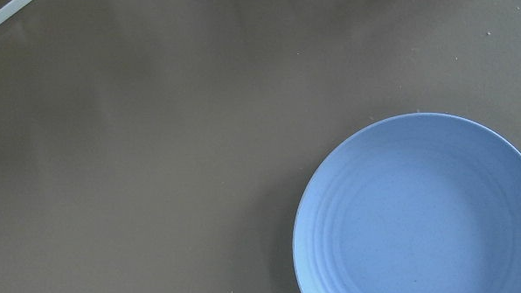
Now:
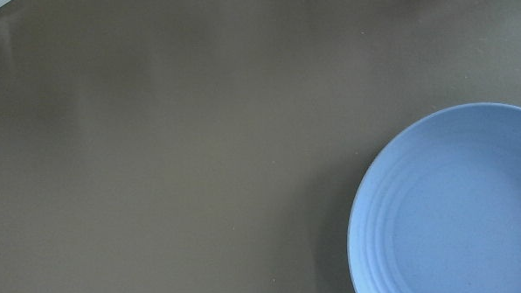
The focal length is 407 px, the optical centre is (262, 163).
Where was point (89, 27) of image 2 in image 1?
[39, 70]
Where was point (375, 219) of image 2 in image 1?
[322, 228]
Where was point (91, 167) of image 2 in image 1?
[54, 201]
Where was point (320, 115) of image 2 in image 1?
[264, 135]
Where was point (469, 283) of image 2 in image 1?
[416, 281]
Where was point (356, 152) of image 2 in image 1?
[300, 167]
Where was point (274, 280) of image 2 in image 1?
[233, 291]
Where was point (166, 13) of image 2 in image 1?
[110, 50]
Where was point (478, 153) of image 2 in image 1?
[416, 158]
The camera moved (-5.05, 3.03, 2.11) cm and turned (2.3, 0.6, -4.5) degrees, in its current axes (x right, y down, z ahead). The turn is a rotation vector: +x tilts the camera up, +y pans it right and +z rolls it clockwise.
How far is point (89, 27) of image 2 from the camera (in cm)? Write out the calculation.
In image 1: (39, 70)
Lens distortion: small
With the camera's turn undone = (39, 70) rotated by (-2.3, -0.6, 4.5) degrees = (43, 69)
Disparity in x = 43 − 89 = -46 px
Pixels from centre = 43 − 262 = -219 px
Depth = (focal length × move right − pixels from centre × move ahead) / disparity = (407 × (-5.05) − (-219) × 2.11) / (-46) = (-2055.35 − (-462.09)) / (-46) = -1593.26 / (-46) = 34.6 cm
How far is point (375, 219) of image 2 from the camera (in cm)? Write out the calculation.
In image 1: (322, 228)
Lens distortion: small
With the camera's turn undone = (322, 228) rotated by (-2.3, -0.6, 4.5) degrees = (312, 249)
Disparity in x = 312 − 375 = -63 px
Pixels from centre = 312 − 262 = 50 px
Depth = (focal length × move right − pixels from centre × move ahead) / disparity = (407 × (-5.05) − 50 × 2.11) / (-63) = (-2055.35 − 105.5) / (-63) = -2160.85 / (-63) = 34.3 cm
